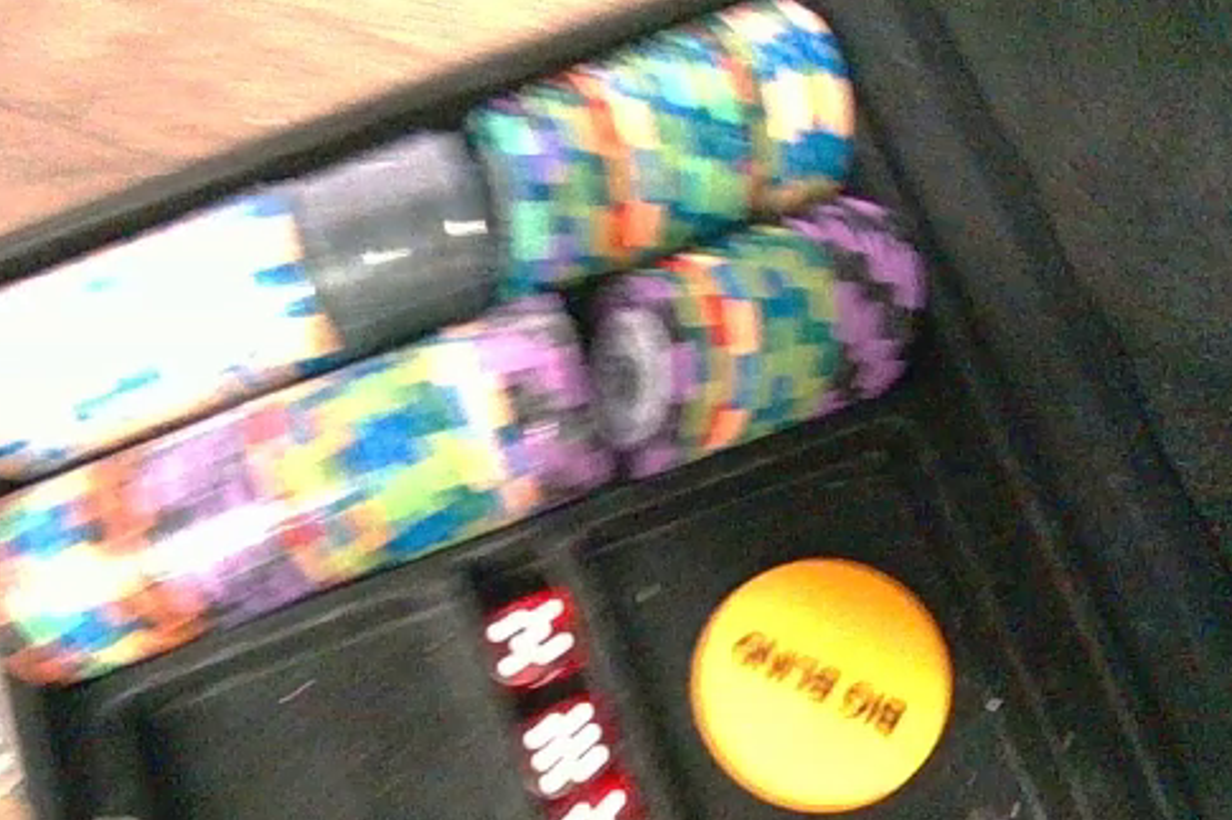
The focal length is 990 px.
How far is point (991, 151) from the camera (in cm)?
17.9
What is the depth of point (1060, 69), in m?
0.164
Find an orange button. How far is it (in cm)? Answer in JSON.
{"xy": [821, 679], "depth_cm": 19.5}
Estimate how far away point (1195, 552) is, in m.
0.168
